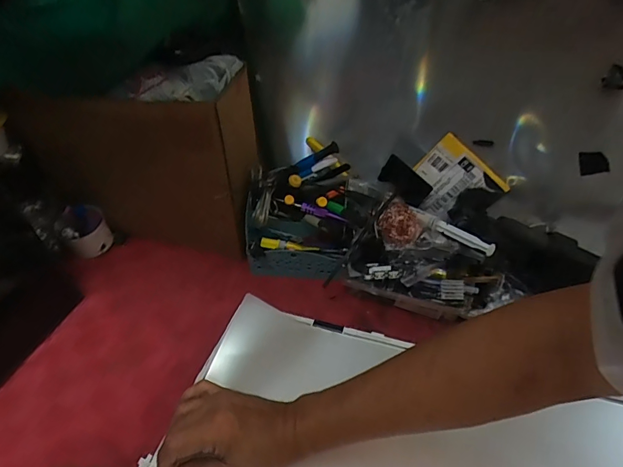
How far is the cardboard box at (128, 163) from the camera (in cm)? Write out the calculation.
Opposite edges: (8, 127), (255, 127)
Physical size ≈ 33.8 cm
Size in pixels = 255 - 8 = 247 px
Focal length ≈ 420 px
Depth = focal length · physical size / size in pixels = 420 · 33.8 / 247 = 57.5 cm
